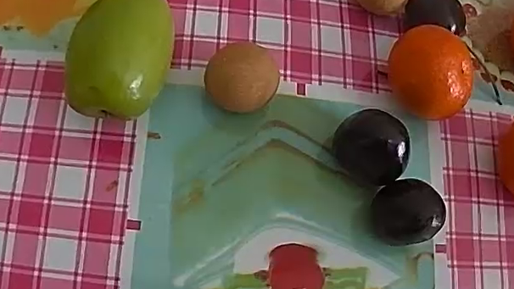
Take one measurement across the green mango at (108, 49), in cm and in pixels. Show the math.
Actual size: about 3.5 cm
Opposite edges: (67, 47), (171, 54)
Apparent size = sqrt((171 - 67)^2 + (54 - 47)^2) = 104 px
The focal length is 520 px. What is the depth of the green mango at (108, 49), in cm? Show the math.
Distance = focal length * actual size / apparent size = 520 * 3.5 / 104 = 17.5 cm
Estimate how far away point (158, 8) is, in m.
0.177
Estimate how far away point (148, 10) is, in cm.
17.4
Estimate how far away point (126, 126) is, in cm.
19.0
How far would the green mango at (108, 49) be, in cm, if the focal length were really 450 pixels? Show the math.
Distance = focal length * actual size / apparent size = 450 * 3.5 / 104 = 15.1 cm
